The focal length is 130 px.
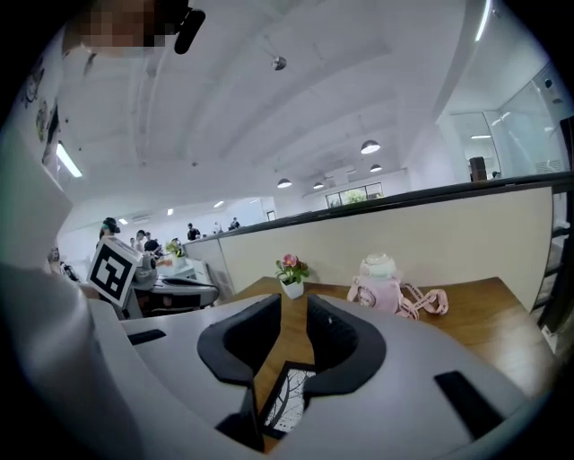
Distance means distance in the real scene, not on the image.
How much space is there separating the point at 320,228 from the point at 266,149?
453.5 centimetres

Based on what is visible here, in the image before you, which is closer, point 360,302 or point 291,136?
point 360,302

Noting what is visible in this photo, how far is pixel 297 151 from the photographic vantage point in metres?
4.429

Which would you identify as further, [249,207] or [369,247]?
[249,207]

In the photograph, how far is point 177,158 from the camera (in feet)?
10.056

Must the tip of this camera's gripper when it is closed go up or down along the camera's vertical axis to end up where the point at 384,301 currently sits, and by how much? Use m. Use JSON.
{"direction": "down", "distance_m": 0.107}

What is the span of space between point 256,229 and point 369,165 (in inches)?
212.76

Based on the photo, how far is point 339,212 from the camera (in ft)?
1.432

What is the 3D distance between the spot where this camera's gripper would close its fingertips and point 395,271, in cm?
26.6

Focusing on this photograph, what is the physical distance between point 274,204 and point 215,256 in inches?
173.72

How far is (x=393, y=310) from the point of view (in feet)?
0.798

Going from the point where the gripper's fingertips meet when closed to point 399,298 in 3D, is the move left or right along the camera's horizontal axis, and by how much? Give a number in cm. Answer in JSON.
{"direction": "right", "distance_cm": 23.4}

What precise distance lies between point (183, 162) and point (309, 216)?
470.6cm

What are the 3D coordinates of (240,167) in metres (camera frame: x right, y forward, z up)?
(-1.851, 4.434, 2.139)

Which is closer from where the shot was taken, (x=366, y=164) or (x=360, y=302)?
(x=360, y=302)

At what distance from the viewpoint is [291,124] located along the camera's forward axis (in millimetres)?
3168

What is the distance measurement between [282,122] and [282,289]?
155.08 inches

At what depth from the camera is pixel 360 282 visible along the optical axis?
288 mm

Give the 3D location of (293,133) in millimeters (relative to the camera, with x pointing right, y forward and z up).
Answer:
(31, 3531, 2775)

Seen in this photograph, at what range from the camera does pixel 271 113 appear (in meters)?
2.704

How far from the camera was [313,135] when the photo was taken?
3665mm

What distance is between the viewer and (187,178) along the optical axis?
347.9 centimetres

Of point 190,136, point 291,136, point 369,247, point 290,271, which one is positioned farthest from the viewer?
point 291,136

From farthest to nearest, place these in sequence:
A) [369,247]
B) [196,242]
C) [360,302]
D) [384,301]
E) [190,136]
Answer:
[190,136] > [196,242] > [369,247] > [360,302] > [384,301]

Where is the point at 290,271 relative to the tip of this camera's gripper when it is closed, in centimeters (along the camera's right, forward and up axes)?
(-0.2, 36.6, -10.6)

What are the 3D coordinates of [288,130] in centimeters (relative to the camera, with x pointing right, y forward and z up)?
(-12.4, 338.9, 276.2)

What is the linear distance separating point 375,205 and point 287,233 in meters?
0.349
